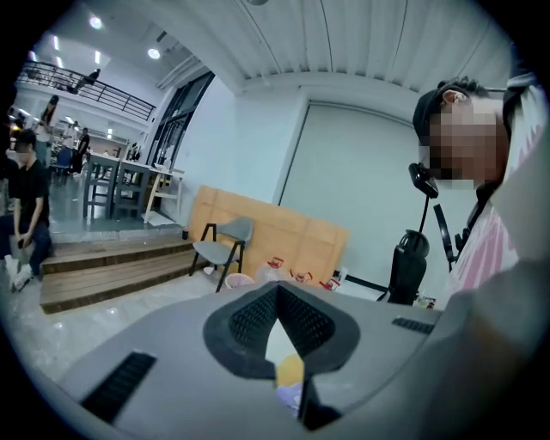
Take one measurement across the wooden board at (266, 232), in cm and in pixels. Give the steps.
Actual size ≈ 66.2 cm
Opposite edges: (254, 276), (275, 205)
Size in the image = √((275 − 254)² + (276 − 205)²) = 74 px
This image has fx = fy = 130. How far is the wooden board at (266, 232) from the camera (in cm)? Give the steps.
Depth = focal length × actual size ÷ size in the image = 130 × 66.2 ÷ 74 = 116.3 cm
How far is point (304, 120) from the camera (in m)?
1.26
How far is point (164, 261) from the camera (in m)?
1.00
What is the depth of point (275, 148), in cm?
122.6
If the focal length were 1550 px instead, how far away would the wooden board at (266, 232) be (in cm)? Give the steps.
Depth = focal length × actual size ÷ size in the image = 1550 × 66.2 ÷ 74 = 1386.6 cm
